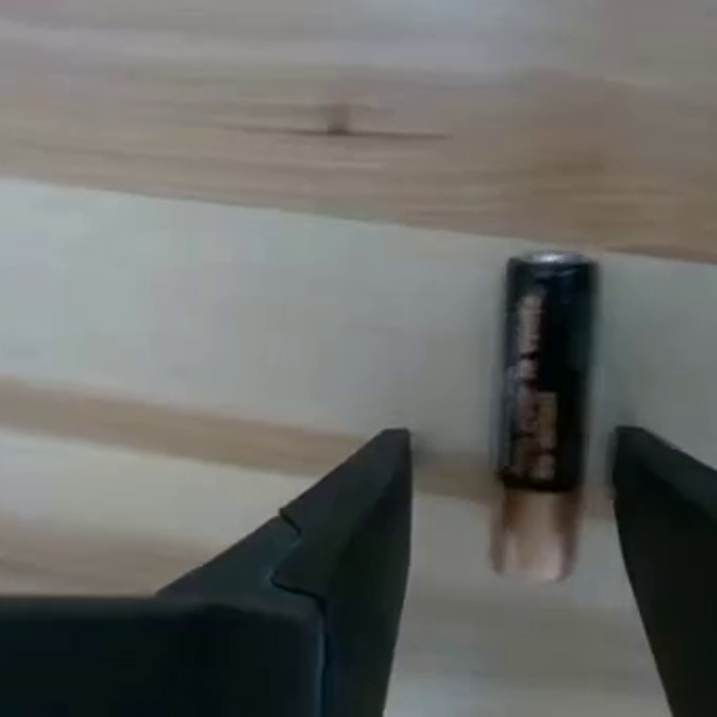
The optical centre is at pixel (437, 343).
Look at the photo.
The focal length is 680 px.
Give the position of the copper-ended battery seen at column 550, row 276 in the camera frame (x right, y down, z forward), in centimeters. (1.5, -1.0, 9.8)
